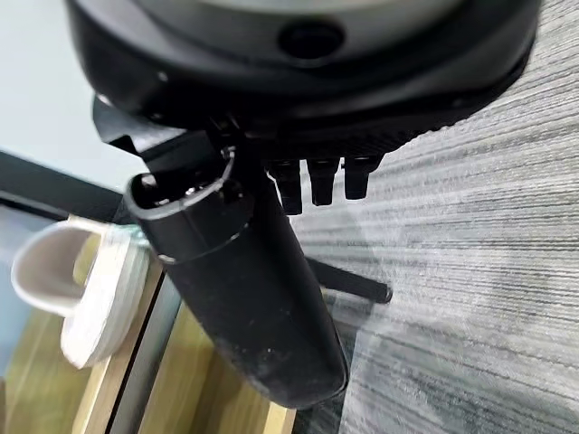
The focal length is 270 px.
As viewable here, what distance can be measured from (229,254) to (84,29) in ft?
0.150

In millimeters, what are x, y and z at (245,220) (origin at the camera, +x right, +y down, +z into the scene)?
(-10, -1, 60)

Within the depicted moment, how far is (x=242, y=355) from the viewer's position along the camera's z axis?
7.4 centimetres

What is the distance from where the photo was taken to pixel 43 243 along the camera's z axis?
247mm

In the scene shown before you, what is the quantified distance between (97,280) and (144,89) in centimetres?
18.1

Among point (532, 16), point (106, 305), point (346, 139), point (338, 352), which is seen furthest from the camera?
point (106, 305)

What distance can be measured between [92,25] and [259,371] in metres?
0.083

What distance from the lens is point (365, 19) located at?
0.039 m

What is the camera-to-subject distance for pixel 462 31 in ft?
0.132

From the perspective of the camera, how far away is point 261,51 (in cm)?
4.3

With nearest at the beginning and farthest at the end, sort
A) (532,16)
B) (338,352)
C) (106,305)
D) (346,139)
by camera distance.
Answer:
(532,16), (346,139), (338,352), (106,305)

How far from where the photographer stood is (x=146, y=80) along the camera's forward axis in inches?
1.81

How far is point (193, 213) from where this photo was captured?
55 mm

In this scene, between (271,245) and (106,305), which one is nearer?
(271,245)

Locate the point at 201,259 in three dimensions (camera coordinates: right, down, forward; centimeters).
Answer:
(-1.9, 0.8, 6.1)

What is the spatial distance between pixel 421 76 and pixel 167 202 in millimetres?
54

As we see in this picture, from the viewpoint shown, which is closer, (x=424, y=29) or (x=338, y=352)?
(x=424, y=29)

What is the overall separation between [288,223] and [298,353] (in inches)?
1.42

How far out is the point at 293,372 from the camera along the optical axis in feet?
0.256

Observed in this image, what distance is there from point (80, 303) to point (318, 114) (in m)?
0.211

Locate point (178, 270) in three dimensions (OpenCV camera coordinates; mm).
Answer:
(-25, 10, 62)

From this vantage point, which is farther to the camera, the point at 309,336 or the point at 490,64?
the point at 309,336

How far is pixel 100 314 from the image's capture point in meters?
0.179
